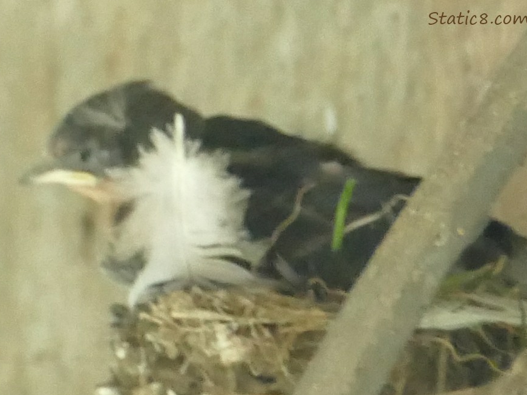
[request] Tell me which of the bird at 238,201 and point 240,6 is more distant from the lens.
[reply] point 240,6
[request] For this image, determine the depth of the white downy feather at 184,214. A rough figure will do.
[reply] approximately 26 cm
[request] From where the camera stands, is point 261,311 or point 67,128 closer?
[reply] point 261,311
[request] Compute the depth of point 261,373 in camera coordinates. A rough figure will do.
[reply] approximately 24 cm
